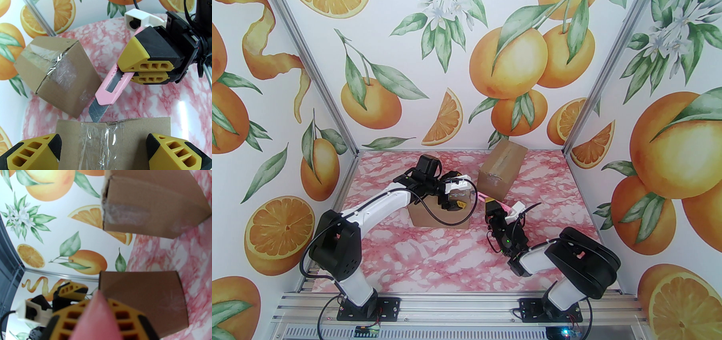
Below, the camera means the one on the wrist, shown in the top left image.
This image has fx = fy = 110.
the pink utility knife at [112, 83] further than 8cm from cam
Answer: yes
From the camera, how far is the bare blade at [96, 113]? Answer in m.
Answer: 0.119m
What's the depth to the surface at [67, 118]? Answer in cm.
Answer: 31.4cm
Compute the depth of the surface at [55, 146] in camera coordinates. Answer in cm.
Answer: 7.7cm
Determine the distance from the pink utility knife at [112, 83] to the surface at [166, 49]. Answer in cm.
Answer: 7.1cm
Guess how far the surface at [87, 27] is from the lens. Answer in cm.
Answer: 52.3cm
